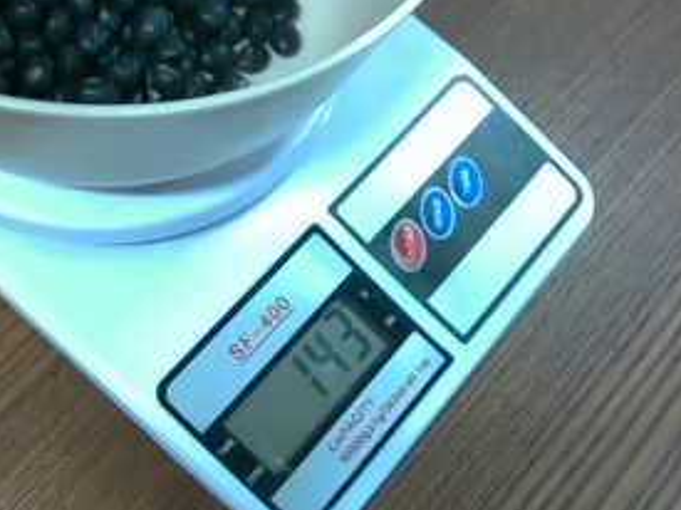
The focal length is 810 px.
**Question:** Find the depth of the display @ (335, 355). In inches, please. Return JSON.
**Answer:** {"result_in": 8.8}

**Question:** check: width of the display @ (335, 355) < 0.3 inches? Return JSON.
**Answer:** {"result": false}

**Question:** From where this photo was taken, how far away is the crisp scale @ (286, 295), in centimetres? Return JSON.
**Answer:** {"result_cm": 22.3}

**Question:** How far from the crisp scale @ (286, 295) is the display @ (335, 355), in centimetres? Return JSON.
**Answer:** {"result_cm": 2.1}

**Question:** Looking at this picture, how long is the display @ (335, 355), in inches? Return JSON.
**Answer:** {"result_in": 2.0}

